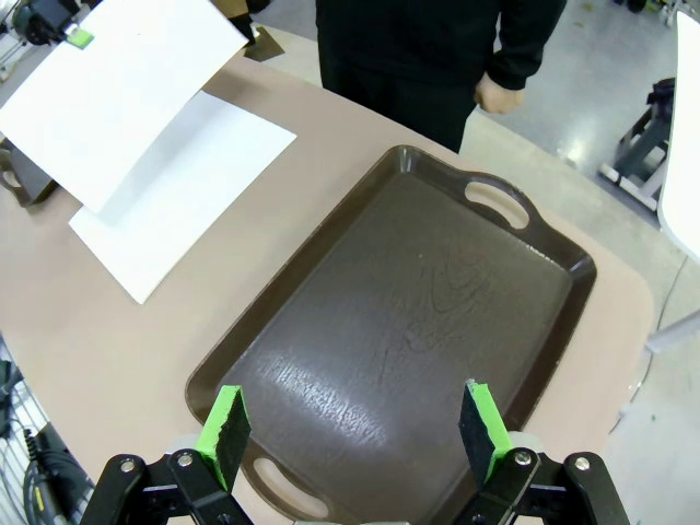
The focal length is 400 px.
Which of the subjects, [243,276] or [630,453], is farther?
[630,453]

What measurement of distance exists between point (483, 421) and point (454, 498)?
0.905 ft

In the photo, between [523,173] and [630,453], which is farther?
[523,173]

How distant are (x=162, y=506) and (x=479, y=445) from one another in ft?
0.303

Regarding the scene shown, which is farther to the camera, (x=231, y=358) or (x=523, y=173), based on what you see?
(x=523, y=173)

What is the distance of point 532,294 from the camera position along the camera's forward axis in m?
0.401

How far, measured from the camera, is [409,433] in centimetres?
35.0

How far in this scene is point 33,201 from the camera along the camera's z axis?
0.473 m

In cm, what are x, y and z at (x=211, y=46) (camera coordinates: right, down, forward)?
(-17.9, -29.3, 42.4)

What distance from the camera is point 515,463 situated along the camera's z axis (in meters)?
0.085

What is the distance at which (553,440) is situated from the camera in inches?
13.51

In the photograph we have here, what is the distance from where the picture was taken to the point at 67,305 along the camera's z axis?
1.382 feet

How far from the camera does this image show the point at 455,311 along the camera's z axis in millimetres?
397

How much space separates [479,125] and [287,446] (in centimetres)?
178.6

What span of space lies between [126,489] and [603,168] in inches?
81.63

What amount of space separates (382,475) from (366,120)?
0.432 metres

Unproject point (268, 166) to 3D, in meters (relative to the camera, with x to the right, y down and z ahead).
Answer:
(-0.106, -0.138, 0.484)

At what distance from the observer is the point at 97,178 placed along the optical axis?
15.44 inches

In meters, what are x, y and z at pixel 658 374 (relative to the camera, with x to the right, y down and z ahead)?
(1.266, 0.409, 1.234)

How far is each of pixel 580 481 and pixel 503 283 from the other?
0.352 meters

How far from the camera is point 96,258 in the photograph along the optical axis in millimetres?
446

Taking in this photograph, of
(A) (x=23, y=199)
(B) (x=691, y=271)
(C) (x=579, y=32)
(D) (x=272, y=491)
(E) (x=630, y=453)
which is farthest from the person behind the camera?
(C) (x=579, y=32)

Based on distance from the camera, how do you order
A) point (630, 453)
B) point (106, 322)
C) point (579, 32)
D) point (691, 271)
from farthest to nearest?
point (579, 32) → point (691, 271) → point (630, 453) → point (106, 322)
